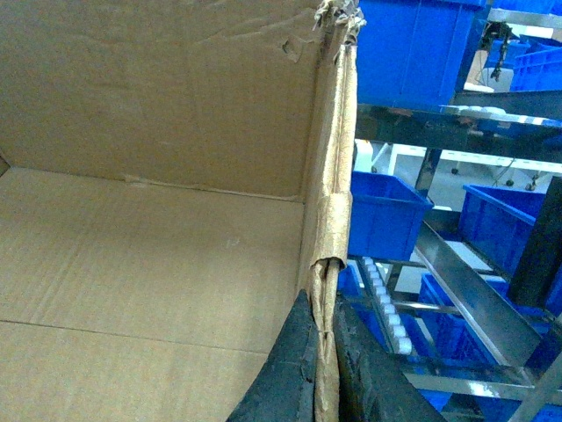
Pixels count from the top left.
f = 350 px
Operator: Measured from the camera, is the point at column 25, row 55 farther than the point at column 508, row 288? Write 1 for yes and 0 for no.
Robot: 0
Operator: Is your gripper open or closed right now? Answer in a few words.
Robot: It looks closed.
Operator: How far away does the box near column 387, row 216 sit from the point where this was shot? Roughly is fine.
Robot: 92 cm.
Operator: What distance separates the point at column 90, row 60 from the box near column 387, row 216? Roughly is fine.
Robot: 80 cm.
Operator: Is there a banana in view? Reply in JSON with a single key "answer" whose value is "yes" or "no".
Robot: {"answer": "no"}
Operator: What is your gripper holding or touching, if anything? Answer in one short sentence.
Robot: It seems to be gripping the edge of a large brown cardboard-like panel.
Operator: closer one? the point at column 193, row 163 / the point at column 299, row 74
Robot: The point at column 299, row 74.
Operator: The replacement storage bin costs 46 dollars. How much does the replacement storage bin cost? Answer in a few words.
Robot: 46 dollars
